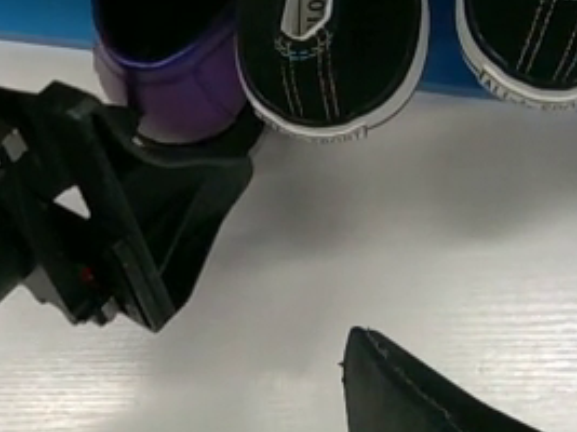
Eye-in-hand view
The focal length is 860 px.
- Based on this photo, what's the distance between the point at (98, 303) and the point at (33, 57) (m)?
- 0.255 m
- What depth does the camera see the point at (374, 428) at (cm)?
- 12.9 cm
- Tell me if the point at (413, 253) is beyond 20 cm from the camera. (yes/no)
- yes
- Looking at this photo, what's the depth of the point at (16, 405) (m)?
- 0.452 m
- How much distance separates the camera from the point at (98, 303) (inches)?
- 11.9 in
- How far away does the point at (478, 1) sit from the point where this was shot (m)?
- 0.273 m
